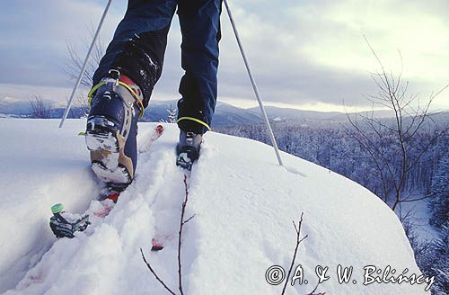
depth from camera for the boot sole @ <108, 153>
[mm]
860 millimeters.
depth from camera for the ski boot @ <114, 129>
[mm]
842 millimeters.
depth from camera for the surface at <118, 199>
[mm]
905 millimeters.
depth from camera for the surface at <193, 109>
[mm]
1222 millimeters.
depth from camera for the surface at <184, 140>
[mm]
1278 millimeters.
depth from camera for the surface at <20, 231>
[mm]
692 millimeters.
